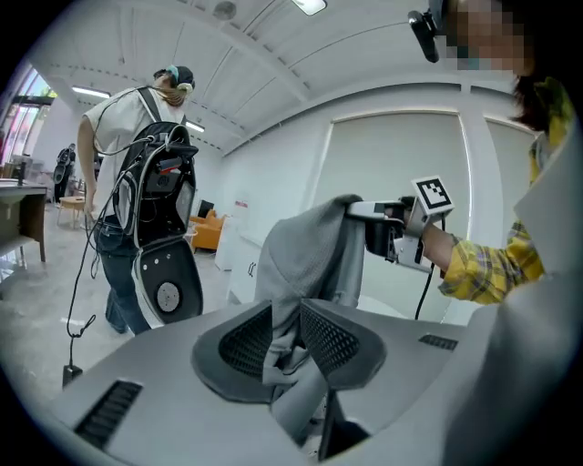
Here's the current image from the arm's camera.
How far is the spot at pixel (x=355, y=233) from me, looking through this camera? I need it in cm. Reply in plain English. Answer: Looking through the camera, the spot at pixel (x=355, y=233) is about 24 centimetres away.
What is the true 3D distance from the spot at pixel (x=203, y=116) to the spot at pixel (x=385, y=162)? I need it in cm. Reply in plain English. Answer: The estimated distance from the spot at pixel (x=385, y=162) to the spot at pixel (x=203, y=116) is 350 centimetres.
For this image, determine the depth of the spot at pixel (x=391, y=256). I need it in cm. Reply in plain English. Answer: In this image, the depth of the spot at pixel (x=391, y=256) is roughly 23 centimetres.
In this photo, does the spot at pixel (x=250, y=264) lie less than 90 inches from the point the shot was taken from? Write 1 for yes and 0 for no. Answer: 1
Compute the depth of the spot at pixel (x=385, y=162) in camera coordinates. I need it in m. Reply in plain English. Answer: The spot at pixel (x=385, y=162) sits 1.10 metres from the camera.
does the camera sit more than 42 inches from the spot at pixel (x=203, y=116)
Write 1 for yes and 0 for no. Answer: 1
